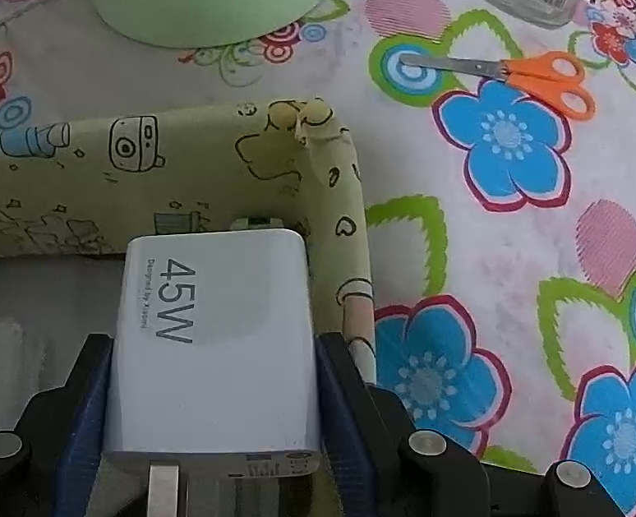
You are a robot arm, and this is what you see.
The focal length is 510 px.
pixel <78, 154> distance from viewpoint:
14.4 centimeters.
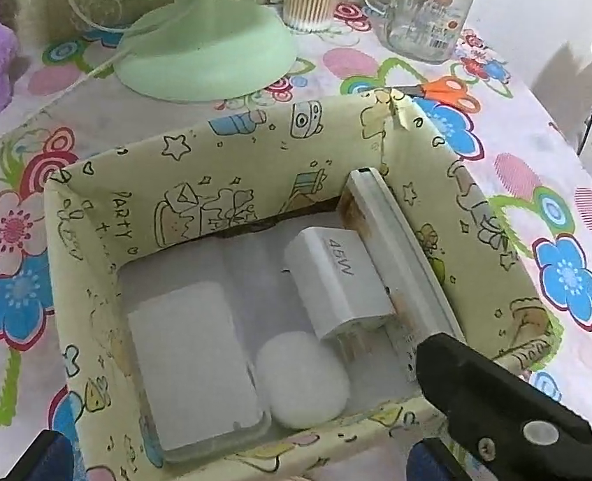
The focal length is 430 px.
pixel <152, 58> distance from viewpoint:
34.6 centimeters.
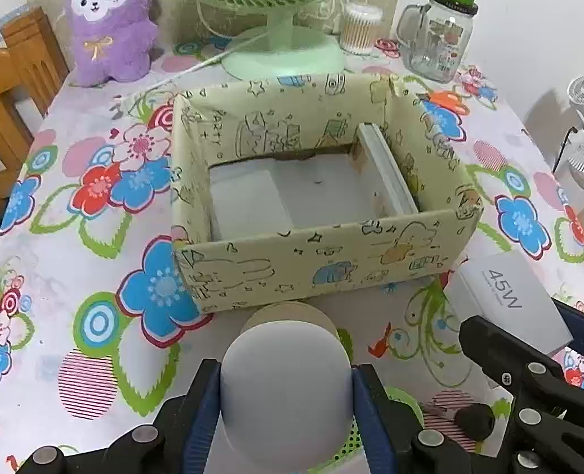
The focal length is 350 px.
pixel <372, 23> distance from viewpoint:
43.1 centimeters.
